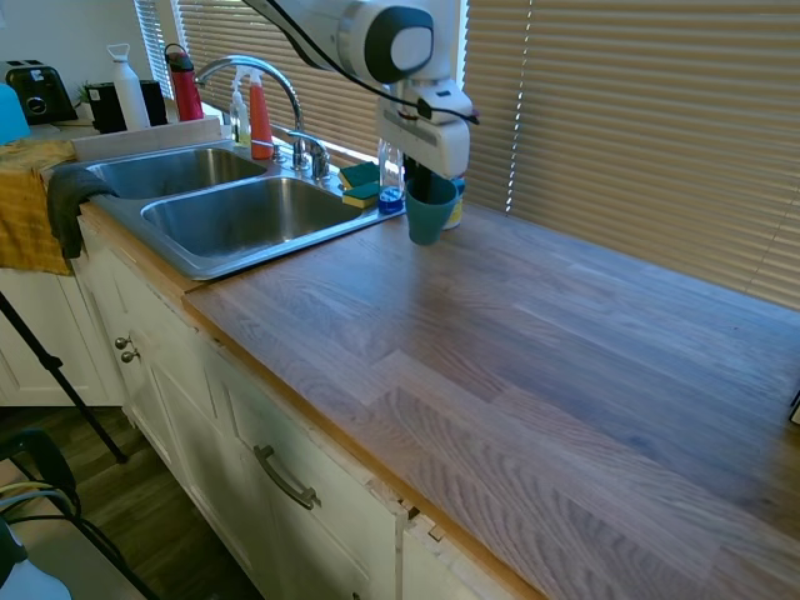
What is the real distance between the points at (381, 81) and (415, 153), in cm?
15.9
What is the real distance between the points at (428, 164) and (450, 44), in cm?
15.9
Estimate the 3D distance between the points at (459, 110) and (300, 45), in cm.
22.0
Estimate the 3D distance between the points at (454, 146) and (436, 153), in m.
0.034
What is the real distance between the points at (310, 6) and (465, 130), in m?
0.246
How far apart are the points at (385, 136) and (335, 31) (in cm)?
22.8
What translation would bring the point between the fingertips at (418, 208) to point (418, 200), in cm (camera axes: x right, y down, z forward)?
-0.1, -0.7, -2.6
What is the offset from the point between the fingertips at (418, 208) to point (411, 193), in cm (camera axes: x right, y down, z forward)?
-1.1, -2.1, -2.2
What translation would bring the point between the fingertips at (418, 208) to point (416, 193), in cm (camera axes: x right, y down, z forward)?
-0.3, -1.8, -3.5
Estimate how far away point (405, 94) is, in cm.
66.8
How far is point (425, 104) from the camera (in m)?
0.650
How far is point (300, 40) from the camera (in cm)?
61.5
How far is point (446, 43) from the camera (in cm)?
63.5
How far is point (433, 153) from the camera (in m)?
0.699
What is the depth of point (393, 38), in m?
0.554
